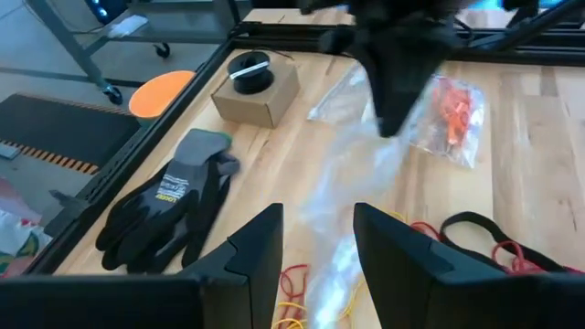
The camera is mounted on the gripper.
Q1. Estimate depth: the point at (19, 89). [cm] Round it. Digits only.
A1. 250

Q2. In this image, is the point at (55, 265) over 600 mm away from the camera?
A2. No

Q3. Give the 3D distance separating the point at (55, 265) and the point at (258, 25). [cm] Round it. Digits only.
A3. 58

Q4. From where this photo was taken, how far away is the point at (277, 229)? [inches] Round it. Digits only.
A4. 3

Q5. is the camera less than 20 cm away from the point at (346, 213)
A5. No

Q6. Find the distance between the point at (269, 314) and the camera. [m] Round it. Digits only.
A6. 0.08

